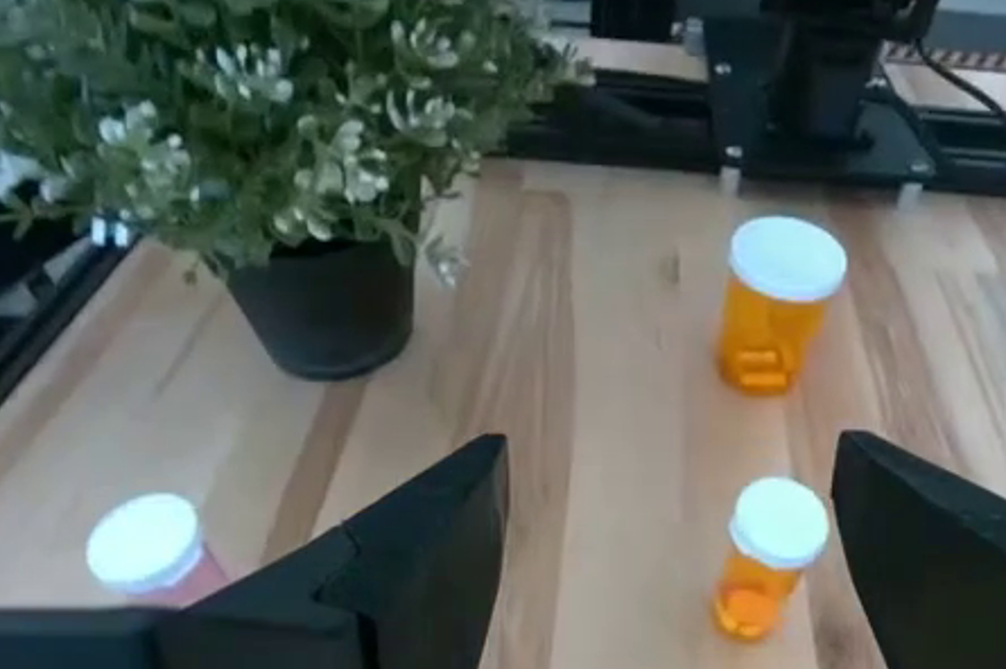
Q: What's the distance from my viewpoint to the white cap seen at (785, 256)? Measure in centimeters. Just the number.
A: 28.8
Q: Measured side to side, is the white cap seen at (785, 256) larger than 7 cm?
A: no
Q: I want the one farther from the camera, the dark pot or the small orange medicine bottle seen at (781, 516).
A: dark pot
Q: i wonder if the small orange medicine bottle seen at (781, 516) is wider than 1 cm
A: yes
